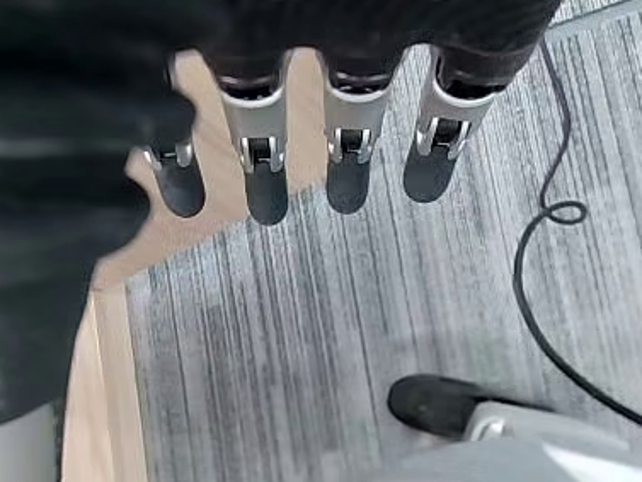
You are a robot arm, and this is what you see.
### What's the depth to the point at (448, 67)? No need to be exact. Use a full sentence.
The camera depth at the point at (448, 67) is 123 mm.

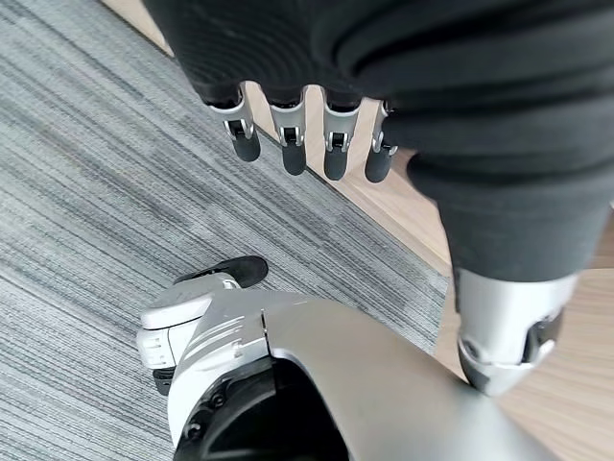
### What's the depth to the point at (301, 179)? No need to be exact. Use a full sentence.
The camera depth at the point at (301, 179) is 691 mm.

